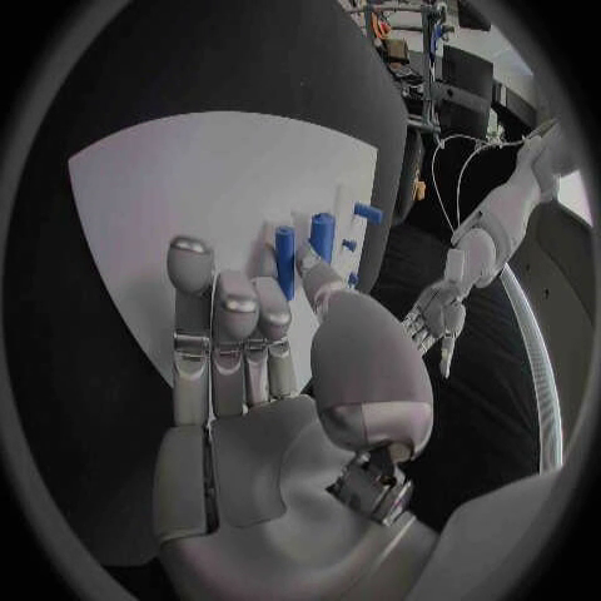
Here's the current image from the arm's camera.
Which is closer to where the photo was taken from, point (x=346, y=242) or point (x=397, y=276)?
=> point (x=346, y=242)
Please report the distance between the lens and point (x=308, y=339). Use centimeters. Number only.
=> 28.7
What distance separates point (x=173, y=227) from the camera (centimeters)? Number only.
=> 7.8
